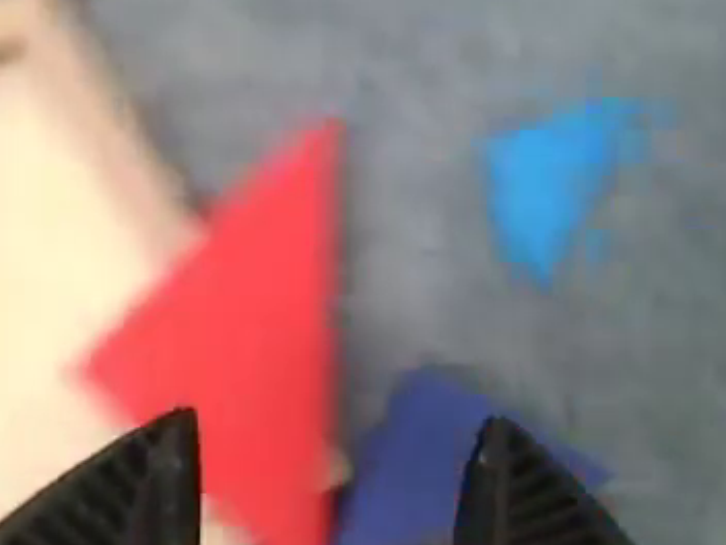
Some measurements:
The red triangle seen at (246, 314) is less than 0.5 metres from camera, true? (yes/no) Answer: yes
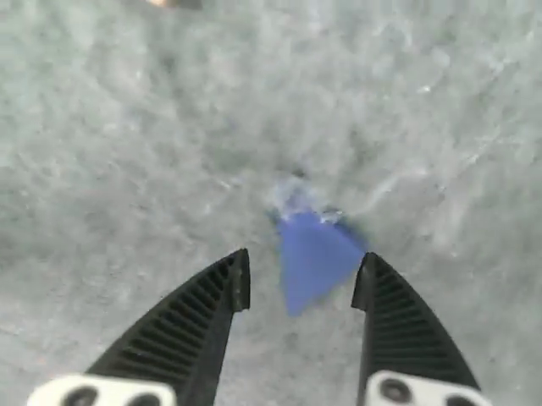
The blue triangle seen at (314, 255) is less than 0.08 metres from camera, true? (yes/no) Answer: no
